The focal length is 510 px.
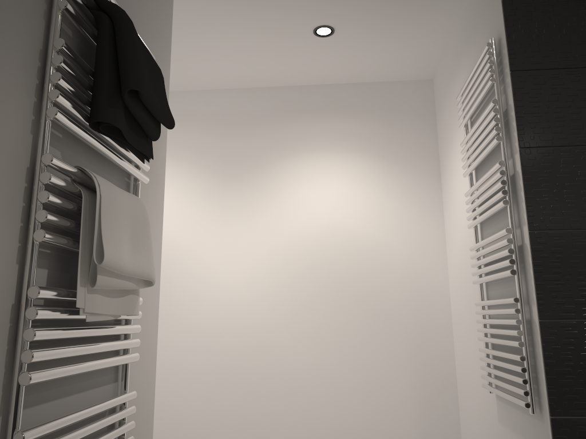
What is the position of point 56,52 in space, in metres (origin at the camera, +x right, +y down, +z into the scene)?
(-0.45, -0.29, 0.96)

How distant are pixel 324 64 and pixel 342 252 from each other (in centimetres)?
106

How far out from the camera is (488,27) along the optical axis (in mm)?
1972

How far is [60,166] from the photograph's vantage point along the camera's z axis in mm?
933

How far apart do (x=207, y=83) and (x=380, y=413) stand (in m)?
2.11

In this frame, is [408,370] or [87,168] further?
[408,370]

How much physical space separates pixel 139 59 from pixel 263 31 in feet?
5.04

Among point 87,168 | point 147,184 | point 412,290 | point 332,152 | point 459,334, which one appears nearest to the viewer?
point 87,168

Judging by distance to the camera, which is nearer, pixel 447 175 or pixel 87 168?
pixel 87 168

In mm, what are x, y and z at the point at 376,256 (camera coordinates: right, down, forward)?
(465, 299, 2832)

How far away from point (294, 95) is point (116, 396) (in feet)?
7.24

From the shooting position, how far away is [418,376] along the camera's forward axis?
8.77 feet

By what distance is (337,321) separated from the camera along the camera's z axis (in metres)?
2.77

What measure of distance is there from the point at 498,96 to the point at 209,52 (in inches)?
60.6

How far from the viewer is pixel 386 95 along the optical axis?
304 centimetres

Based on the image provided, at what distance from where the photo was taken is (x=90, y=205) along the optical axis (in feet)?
3.34

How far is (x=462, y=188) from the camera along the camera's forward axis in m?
2.43

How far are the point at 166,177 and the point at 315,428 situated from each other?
1.64 m

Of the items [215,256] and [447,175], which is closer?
[447,175]

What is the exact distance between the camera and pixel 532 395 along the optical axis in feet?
5.17

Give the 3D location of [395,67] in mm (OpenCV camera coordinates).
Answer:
(582, -771, 2892)

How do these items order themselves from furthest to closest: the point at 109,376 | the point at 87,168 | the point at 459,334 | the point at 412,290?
the point at 412,290 > the point at 459,334 > the point at 109,376 > the point at 87,168

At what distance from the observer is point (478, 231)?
2144 mm
